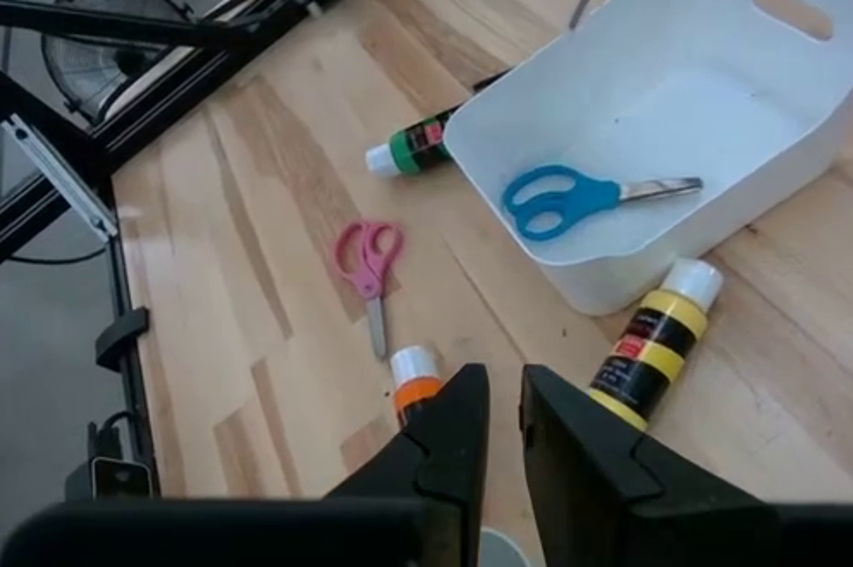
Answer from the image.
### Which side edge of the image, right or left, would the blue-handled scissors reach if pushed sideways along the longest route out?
left

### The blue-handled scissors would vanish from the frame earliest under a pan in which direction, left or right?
left

